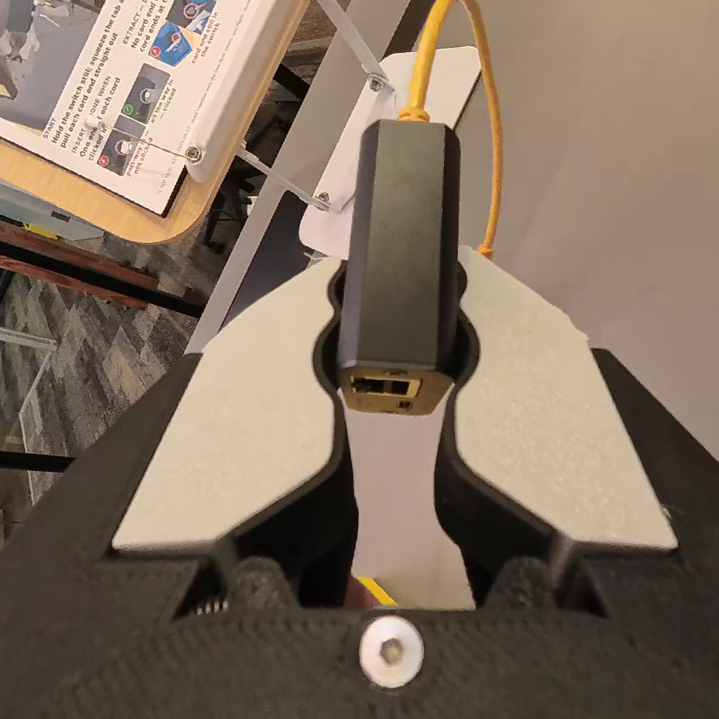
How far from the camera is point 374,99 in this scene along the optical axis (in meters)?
0.512

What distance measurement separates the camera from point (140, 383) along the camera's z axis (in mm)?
2583

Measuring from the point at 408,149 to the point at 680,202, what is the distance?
0.253 m

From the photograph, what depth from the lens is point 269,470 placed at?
74 mm

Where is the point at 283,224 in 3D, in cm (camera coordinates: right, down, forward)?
(-8.8, -16.3, 59.6)

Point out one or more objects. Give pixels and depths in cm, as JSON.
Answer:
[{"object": "boxy matte-black switch", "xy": [399, 245], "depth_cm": 9.1}]

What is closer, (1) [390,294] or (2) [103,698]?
(2) [103,698]

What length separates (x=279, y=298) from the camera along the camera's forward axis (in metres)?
0.108

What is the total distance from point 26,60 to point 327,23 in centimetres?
227.0

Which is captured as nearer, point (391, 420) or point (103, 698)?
point (103, 698)

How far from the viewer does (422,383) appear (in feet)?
0.301

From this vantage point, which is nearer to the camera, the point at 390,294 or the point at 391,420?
the point at 390,294

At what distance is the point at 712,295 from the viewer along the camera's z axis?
252 mm

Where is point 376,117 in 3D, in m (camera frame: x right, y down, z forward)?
(0.018, -0.250, 0.496)

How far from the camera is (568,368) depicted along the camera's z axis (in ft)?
0.286

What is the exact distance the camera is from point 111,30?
1.182ft

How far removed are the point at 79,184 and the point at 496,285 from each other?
37.5 cm

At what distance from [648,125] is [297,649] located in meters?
0.353
